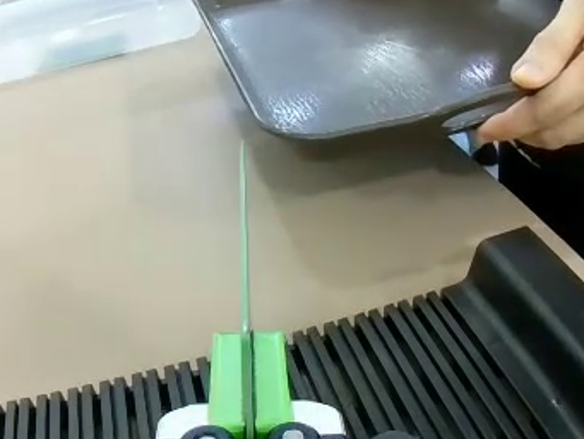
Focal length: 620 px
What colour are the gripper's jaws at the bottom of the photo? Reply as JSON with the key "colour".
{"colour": "green"}
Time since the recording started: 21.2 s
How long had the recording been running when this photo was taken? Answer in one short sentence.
The recording had been running for 21.2 s.
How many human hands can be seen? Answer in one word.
One
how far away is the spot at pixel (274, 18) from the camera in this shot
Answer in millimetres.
549
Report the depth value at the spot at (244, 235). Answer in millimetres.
380
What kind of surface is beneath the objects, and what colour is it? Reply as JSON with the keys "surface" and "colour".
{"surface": "flat tabletop", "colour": "brown"}
